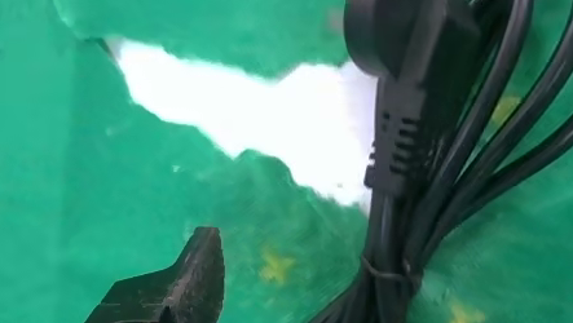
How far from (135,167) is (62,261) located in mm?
56

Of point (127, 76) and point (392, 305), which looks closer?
point (392, 305)

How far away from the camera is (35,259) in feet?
0.87

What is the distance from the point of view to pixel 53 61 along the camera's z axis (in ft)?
0.85

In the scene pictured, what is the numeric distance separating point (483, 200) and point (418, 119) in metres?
0.04

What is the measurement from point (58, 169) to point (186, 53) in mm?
78

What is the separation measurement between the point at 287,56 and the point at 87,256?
0.12 metres

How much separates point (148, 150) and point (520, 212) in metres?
0.15

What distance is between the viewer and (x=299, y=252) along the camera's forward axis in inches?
8.85

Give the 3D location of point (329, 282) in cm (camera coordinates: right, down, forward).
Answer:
(1.7, 4.8, 22.1)

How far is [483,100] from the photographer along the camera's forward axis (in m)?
0.16

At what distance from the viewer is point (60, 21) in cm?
25.8

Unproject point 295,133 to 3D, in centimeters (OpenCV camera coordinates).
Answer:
(0.4, -1.1, 22.4)

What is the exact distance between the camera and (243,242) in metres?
0.23

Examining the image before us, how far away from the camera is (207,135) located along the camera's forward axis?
23.7 cm

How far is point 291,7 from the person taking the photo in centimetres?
22.4

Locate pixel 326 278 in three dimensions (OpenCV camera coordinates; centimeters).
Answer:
(1.6, 4.7, 22.2)

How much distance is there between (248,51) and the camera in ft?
0.76

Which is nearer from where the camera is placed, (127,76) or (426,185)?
(426,185)

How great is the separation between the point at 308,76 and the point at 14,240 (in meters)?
0.15

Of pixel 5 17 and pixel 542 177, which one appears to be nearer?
pixel 542 177
